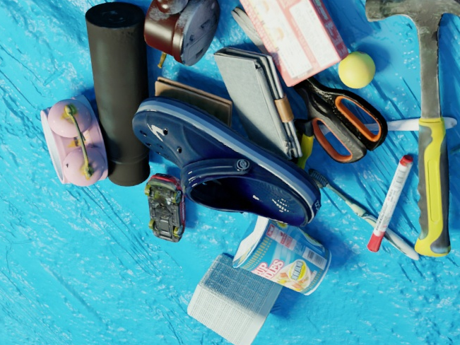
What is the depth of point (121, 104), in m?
0.797
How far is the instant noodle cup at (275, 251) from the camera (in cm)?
88.4
